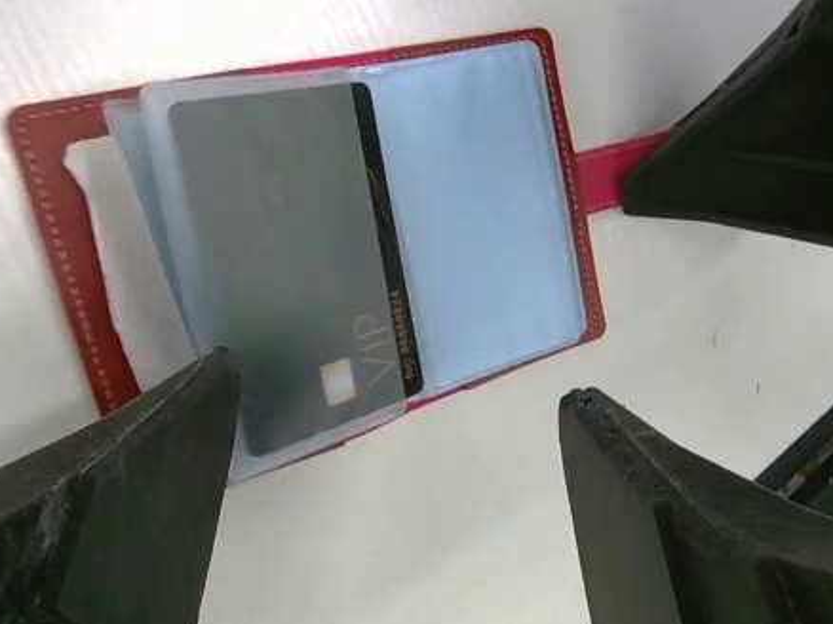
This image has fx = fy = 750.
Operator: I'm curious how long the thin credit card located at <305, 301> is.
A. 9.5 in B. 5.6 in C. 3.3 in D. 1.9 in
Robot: C
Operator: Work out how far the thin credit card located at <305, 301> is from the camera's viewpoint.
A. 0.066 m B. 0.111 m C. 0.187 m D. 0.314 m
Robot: C
